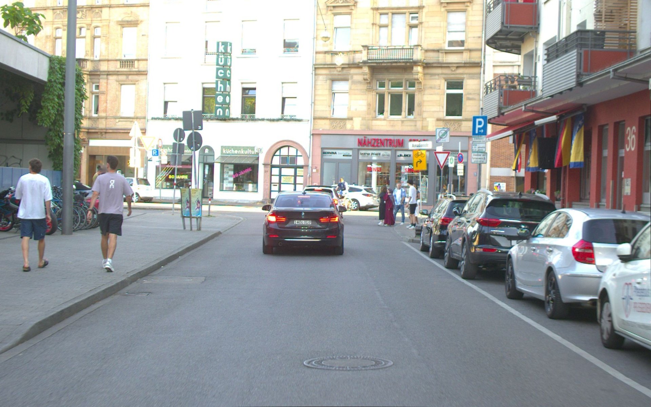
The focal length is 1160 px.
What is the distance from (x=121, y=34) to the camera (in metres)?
77.1

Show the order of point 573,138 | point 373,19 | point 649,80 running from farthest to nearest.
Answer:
point 373,19 → point 573,138 → point 649,80

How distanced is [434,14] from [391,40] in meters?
3.14

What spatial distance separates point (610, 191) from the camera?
3089 centimetres

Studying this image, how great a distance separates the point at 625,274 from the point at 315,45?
2395 inches

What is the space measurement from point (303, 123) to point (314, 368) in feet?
204

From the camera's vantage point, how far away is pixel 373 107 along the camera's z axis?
6997 cm

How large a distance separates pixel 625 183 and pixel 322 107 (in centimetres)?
4304

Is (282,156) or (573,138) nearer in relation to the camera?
(573,138)

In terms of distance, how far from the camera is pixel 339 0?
70809mm

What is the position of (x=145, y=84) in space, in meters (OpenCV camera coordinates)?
(-11.71, -7.49, 76.69)

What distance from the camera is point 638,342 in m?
11.1

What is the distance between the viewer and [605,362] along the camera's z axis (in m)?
11.1

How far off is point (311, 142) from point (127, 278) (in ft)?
176

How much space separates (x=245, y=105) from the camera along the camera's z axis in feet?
241

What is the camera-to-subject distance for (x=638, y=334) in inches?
433

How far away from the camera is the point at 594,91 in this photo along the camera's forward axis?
2830cm

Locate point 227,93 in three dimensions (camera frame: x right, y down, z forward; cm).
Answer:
(-608, -670, 7389)

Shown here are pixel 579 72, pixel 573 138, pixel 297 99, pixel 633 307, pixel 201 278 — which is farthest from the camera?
pixel 297 99

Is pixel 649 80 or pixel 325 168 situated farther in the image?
pixel 325 168

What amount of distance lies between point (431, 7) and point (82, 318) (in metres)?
57.0

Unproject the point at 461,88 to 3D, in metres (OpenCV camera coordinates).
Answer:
(8.78, -6.98, 73.80)
